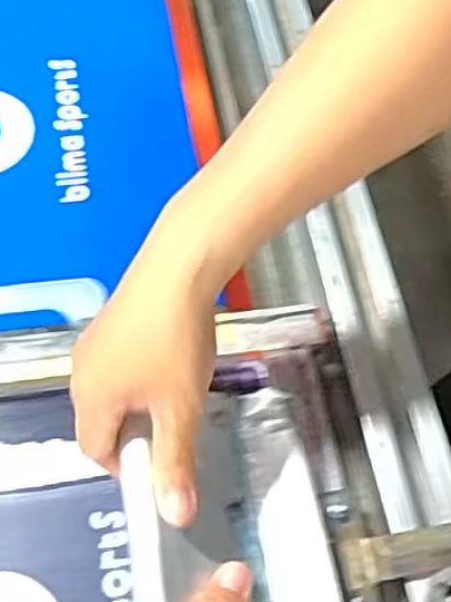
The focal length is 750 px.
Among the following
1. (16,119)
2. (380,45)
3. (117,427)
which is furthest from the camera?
(16,119)

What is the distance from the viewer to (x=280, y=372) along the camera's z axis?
20.49 inches

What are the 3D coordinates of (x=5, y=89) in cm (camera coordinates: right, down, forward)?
(-19.2, -18.3, 62.8)

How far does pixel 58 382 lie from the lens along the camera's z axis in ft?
1.665

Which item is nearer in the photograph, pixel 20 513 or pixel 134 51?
pixel 20 513

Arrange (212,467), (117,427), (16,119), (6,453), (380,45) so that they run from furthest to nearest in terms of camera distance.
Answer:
(16,119)
(6,453)
(212,467)
(117,427)
(380,45)

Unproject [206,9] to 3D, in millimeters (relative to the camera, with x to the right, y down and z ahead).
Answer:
(-19, -276, 693)

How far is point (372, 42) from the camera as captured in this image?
32.5 centimetres

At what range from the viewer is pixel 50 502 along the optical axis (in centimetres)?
49.1

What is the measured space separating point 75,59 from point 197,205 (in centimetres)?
34.4

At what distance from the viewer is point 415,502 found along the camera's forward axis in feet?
1.591

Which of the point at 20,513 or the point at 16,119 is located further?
the point at 16,119

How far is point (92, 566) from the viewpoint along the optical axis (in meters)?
0.480

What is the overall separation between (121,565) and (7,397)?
134 mm

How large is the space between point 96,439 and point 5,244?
0.215m

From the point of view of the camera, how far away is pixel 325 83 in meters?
0.332

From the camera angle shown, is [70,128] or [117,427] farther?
[70,128]

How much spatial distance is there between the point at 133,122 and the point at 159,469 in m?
0.333

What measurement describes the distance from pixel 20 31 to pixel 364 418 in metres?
0.438

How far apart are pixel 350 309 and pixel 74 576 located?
254mm

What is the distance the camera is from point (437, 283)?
1.477m

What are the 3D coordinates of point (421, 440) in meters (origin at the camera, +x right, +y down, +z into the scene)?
(0.125, 0.089, 0.503)

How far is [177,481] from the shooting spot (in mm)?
393
